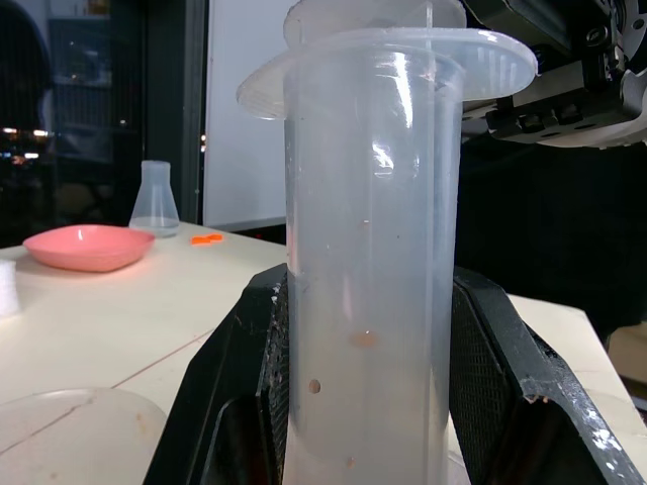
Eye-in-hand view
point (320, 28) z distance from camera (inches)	3.2
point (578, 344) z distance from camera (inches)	20.1
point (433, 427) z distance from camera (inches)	3.2
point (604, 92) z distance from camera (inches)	4.3
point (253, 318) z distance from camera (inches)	3.0
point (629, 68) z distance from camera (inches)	4.4
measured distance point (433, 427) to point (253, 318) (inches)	1.7
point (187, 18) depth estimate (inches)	41.7
